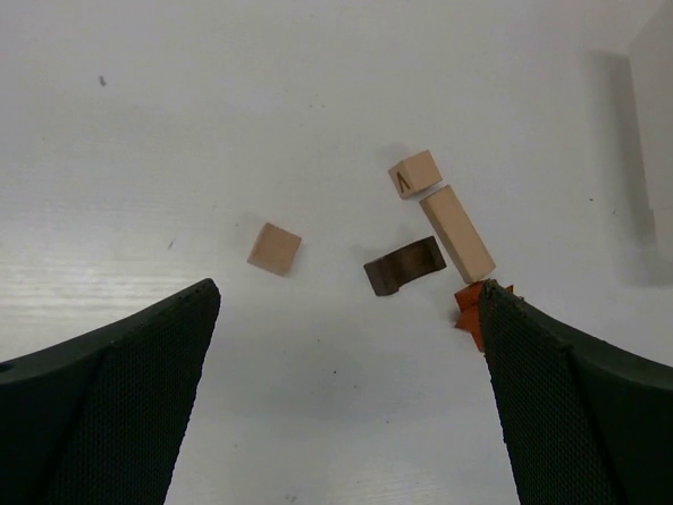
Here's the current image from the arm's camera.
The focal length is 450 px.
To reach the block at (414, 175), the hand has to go right.
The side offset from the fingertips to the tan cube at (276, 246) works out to 6 cm left.
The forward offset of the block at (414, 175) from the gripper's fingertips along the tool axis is 20 cm.
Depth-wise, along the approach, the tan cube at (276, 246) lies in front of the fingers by 12 cm.
